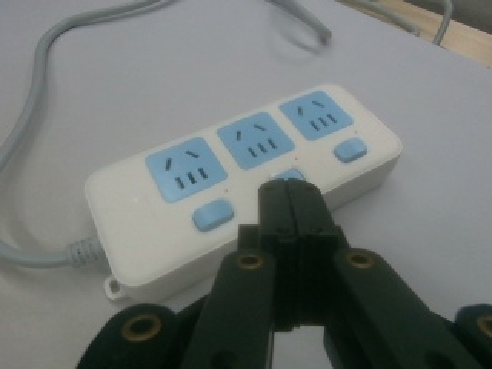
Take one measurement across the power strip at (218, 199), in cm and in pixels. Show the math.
True span ≈ 16.3 cm
Endpoints: (103, 245), (390, 132)
Span in pixels = √((390 − 103)² + (245 − 132)²) = 308 px
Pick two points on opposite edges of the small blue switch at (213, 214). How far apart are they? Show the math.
True span ≈ 1.9 cm
Endpoints: (195, 224), (231, 206)
Span in pixels = √((231 − 195)² + (224 − 206)²) = 40 px
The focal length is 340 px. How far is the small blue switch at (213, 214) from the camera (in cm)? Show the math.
Distance = focal length × true span / span in pixels = 340 × 1.9 / 40 = 16.1 cm
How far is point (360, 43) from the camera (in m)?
0.297
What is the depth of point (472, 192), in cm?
20.7
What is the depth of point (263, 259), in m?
0.072
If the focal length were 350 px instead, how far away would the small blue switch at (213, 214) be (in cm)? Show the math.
Distance = focal length × true span / span in pixels = 350 × 1.9 / 40 = 16.6 cm
